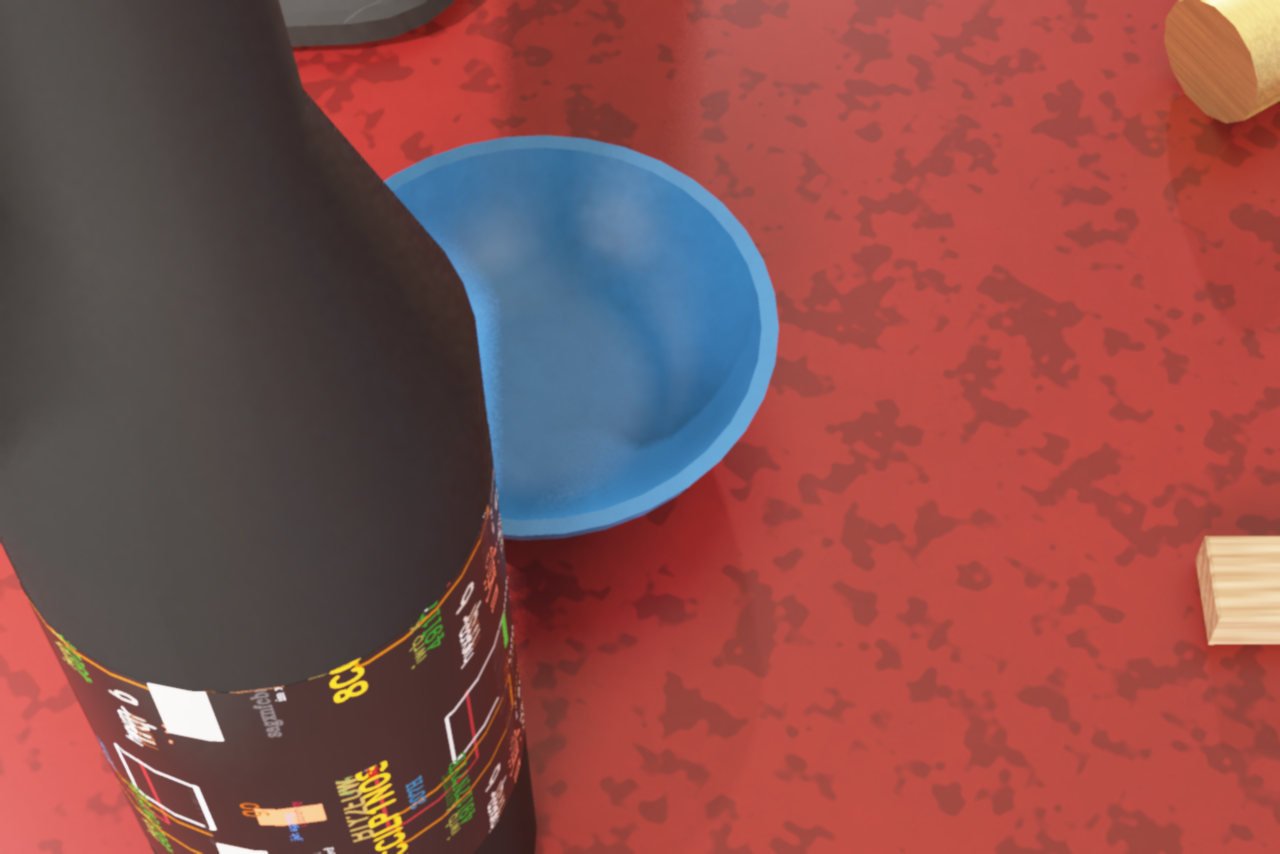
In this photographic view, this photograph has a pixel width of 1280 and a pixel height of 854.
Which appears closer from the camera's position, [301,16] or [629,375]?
[629,375]

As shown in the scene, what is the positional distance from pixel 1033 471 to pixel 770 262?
0.218 ft

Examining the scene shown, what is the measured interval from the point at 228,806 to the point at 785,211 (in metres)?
0.197

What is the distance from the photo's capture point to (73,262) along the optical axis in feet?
0.710

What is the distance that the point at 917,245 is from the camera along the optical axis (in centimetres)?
43.9

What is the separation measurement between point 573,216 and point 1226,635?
14.1cm

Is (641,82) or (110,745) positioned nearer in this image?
(110,745)

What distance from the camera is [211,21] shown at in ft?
0.645

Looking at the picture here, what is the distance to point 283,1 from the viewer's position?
0.462 metres

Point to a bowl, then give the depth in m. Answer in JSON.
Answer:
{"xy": [598, 322], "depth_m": 0.425}

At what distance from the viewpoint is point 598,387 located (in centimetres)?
41.7

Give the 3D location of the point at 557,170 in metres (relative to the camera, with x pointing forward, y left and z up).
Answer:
(0.422, 0.015, 0.048)

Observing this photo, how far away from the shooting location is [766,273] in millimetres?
403

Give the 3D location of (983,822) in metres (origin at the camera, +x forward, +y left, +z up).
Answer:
(0.374, -0.057, -0.066)

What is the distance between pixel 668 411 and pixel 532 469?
0.089 ft

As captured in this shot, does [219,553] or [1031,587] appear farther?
[1031,587]

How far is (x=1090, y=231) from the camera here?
44.0cm

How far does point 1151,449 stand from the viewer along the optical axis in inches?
16.26
